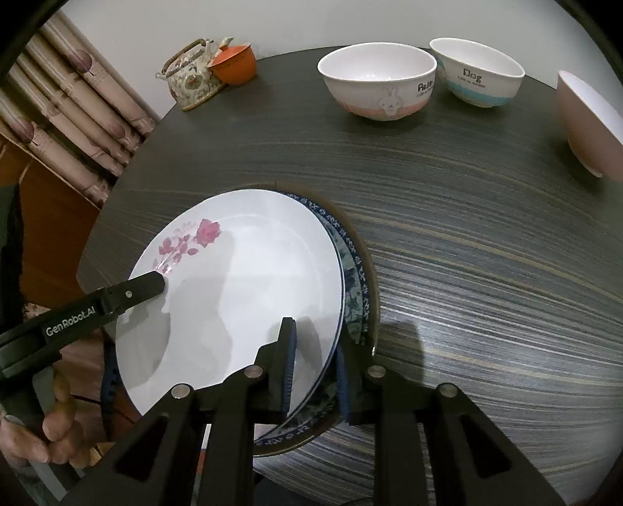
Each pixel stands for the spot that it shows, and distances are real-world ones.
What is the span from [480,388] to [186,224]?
241 millimetres

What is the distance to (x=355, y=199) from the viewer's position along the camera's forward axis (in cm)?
18.1

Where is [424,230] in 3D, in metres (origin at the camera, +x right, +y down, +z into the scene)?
(0.079, -0.022, 0.156)

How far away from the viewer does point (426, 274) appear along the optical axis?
146 mm

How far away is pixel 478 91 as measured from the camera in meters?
0.15

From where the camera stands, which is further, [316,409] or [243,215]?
[243,215]

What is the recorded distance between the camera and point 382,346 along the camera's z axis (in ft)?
0.46

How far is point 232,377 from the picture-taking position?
2.90 inches

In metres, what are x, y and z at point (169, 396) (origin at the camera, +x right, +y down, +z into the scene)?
(-0.047, 0.044, 0.060)

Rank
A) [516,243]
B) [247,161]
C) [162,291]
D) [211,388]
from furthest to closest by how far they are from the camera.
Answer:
[247,161] > [162,291] > [516,243] > [211,388]

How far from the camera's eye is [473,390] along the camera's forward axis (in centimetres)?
10.9

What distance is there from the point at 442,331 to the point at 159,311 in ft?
0.67

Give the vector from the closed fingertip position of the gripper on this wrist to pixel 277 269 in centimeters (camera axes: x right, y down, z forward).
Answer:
(-2.2, -3.2, 1.6)

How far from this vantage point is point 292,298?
13.5 cm

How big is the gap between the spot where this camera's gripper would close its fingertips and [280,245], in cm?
5.3

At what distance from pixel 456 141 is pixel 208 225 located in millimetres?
228

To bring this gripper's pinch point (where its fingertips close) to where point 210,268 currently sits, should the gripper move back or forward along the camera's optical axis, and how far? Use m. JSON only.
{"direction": "forward", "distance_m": 0.036}

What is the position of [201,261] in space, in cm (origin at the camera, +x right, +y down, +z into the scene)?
(-8.4, 0.0, 16.9)

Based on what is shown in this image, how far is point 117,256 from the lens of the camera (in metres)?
0.27

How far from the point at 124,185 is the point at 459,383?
564 millimetres

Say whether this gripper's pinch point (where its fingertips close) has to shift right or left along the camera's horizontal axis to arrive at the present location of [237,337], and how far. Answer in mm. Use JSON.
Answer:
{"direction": "left", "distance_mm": 48}

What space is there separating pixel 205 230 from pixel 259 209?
0.05 metres

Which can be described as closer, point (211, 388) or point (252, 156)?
point (211, 388)

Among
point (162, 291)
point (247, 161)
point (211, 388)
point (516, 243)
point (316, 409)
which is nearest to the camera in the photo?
point (211, 388)

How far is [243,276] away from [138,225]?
240mm

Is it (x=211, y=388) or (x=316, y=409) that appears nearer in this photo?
(x=211, y=388)

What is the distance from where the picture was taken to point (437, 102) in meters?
0.20
